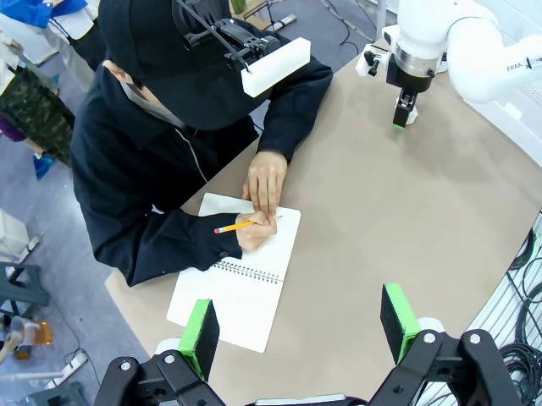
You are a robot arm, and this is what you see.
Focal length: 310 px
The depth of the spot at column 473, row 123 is 59.9cm.
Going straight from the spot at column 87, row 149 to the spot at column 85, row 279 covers 144.9cm.
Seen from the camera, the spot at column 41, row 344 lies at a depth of 140.7cm.
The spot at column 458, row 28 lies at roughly 30.2cm from the camera.
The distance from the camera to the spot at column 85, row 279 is 158.7cm.
